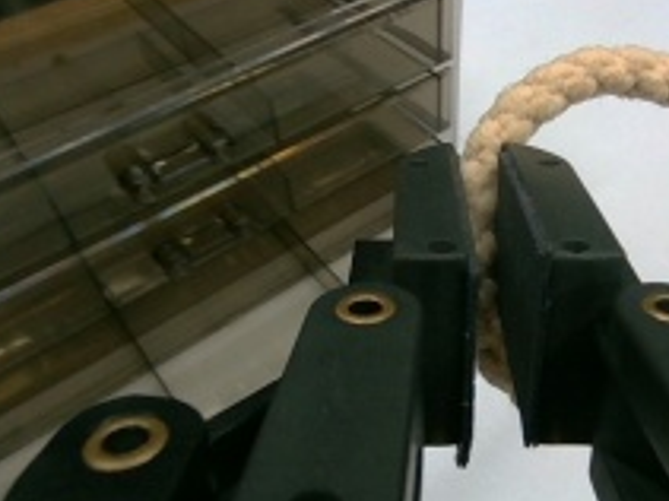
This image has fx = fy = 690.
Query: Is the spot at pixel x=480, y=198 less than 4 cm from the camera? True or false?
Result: False
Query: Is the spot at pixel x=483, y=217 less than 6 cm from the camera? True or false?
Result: False
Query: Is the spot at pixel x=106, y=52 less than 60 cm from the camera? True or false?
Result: True
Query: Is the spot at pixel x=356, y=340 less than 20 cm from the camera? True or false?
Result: True
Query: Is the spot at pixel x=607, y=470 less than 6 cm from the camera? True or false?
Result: False
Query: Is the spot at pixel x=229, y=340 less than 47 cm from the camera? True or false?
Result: True
